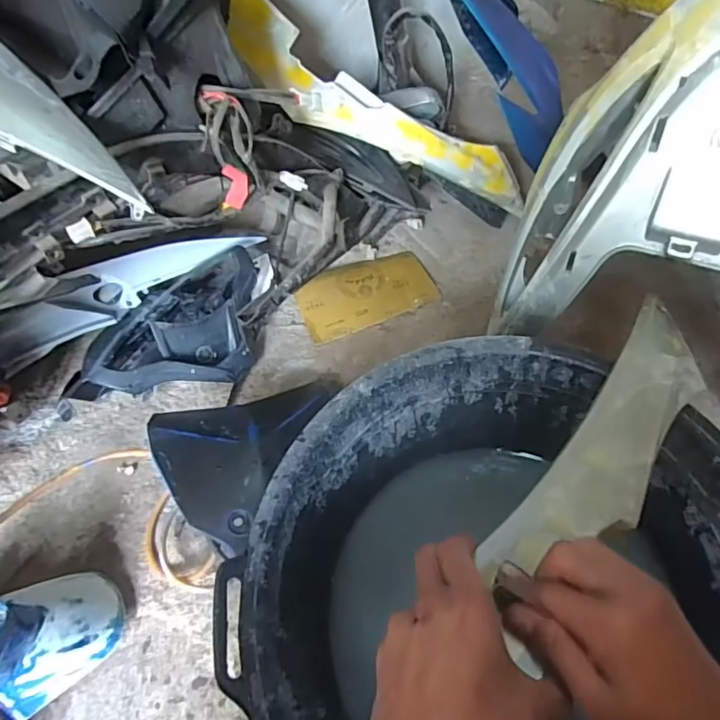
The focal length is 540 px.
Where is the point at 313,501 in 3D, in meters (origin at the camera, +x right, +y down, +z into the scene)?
(-0.045, 0.145, 0.563)

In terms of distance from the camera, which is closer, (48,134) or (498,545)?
(498,545)

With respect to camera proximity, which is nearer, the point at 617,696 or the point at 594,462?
the point at 617,696

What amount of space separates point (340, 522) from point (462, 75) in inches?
43.17

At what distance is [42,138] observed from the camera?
475 mm

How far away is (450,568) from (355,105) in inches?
29.61

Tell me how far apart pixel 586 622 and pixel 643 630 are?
0.027 metres

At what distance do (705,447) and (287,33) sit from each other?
772 mm

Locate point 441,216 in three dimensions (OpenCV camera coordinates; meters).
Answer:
(0.159, -0.274, 1.004)

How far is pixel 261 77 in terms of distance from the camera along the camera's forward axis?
32.35 inches

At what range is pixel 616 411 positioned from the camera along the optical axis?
432mm

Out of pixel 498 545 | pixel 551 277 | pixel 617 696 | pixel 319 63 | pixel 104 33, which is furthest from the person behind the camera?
pixel 319 63

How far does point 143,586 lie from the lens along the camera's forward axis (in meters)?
0.682

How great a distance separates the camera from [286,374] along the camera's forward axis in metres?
0.842

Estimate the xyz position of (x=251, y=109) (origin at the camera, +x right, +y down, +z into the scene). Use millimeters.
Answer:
(-140, -333, 705)

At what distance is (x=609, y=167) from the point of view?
53.8 cm

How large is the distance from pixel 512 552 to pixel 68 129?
505 millimetres

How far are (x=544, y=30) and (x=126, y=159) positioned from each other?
129.4 centimetres

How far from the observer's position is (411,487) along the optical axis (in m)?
0.630

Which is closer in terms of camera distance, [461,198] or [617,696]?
[617,696]

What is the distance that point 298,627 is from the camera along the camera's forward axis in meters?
0.520

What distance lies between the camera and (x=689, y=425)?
18.63 inches

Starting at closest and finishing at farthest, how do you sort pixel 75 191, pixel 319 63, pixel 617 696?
pixel 617 696
pixel 75 191
pixel 319 63
